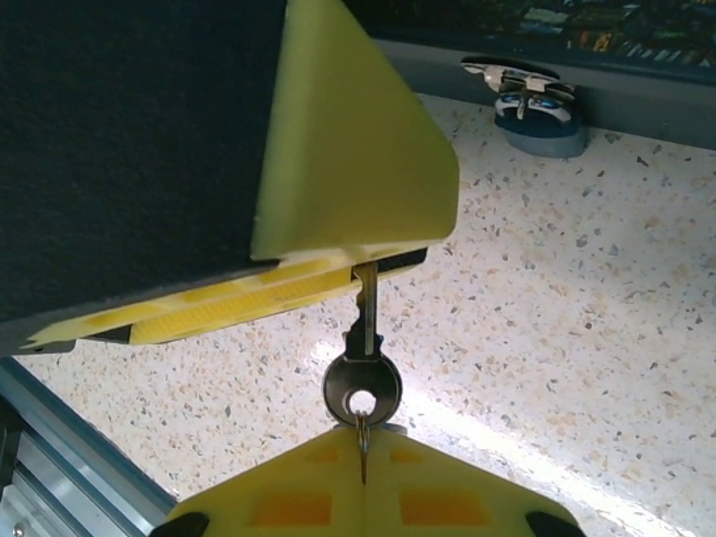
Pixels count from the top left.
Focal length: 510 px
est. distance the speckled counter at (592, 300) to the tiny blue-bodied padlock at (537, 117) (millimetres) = 63
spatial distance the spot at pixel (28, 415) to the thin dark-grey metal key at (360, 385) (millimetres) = 343
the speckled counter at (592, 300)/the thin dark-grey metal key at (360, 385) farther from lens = speckled counter
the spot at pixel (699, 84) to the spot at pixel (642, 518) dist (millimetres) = 137
